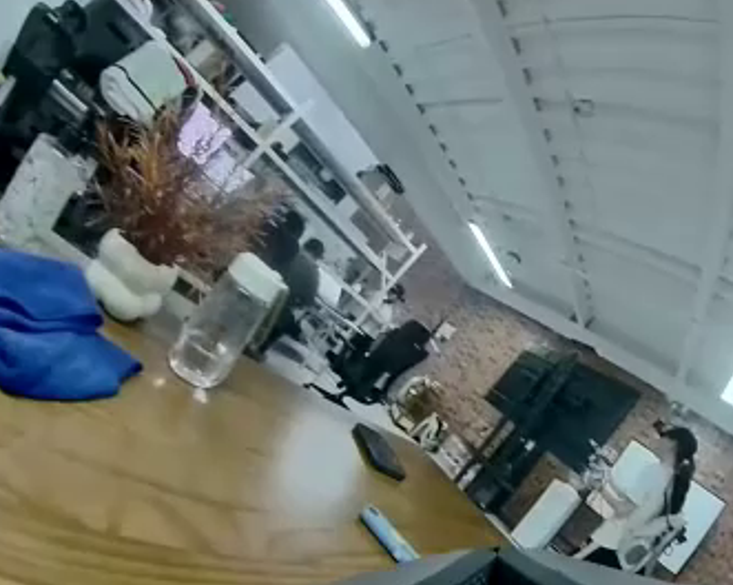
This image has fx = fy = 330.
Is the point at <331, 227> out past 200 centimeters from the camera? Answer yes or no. Yes.
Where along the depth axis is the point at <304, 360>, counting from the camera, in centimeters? Looks like 367.0 centimeters.
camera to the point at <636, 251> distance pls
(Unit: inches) Roughly 91.1 inches from the viewpoint.
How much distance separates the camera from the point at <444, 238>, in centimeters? Somewhere near 456.7 centimeters.
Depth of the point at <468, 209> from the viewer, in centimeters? Depth: 421.4 centimeters.
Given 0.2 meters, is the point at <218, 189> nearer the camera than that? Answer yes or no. No.
